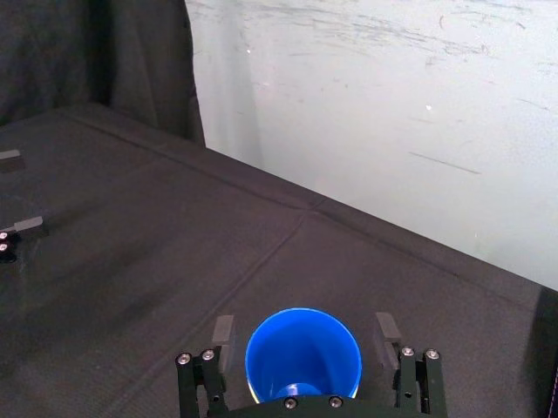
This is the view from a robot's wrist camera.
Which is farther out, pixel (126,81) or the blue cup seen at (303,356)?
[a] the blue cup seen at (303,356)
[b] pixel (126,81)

b

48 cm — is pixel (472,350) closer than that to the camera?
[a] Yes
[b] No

a

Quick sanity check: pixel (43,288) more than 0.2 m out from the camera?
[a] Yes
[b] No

a

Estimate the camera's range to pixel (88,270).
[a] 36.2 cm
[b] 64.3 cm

a

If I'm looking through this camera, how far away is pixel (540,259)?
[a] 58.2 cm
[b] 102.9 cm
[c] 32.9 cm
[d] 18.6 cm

a

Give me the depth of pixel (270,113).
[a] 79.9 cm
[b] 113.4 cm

a

